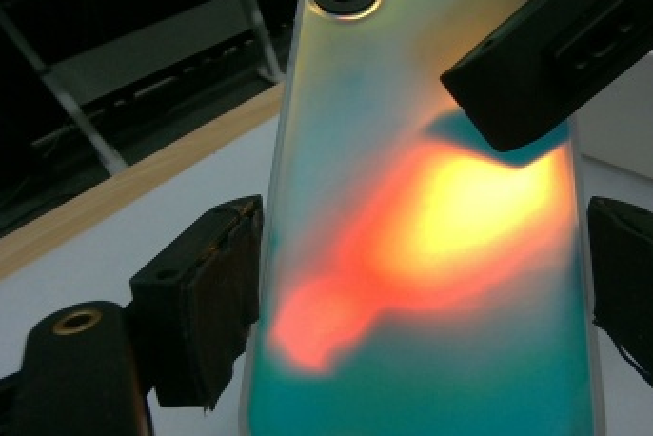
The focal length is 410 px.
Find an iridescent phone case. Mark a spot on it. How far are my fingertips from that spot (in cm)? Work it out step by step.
Where the fingertips would meet: at (422, 232), depth ≈ 11.2 cm
Iridescent phone case: at (421, 332), depth ≈ 7.6 cm
Forward = object depth - fingertip depth = 7.6 - 11.2 = -3.6 cm
Right of the fingertips ≈ -0.4 cm
Down from the fingertips ≈ 1.6 cm
Distance = √(forward² + right² + down²) = √((-3.6)² + (-0.4)² + 1.6²) = 4.0 cm
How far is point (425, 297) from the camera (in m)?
0.078
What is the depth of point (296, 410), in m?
0.073
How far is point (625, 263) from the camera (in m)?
0.074
